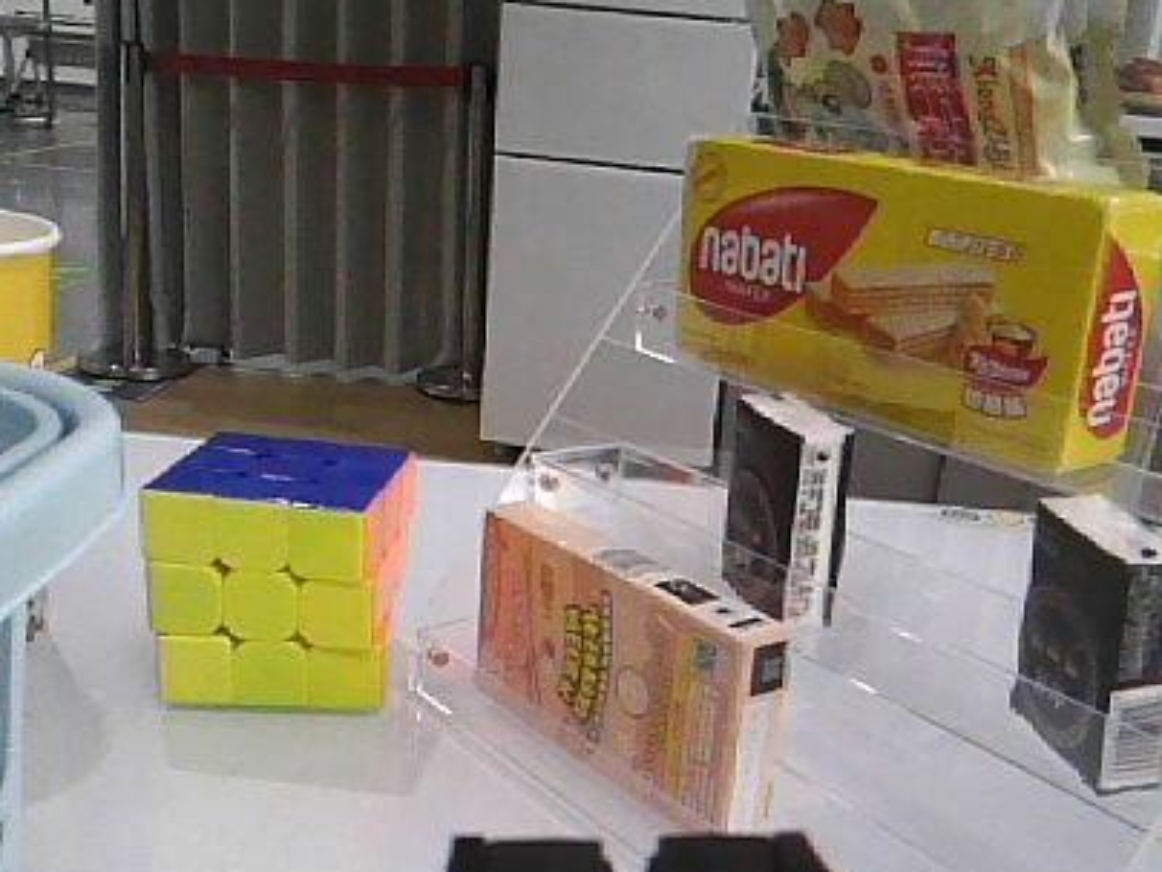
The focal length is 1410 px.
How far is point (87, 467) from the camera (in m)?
0.28
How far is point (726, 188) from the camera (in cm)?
56.7
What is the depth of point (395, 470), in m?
0.60
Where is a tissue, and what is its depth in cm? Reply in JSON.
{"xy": [1103, 637], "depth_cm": 40.1}
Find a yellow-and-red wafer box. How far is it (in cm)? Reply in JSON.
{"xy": [916, 292], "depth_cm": 50.3}
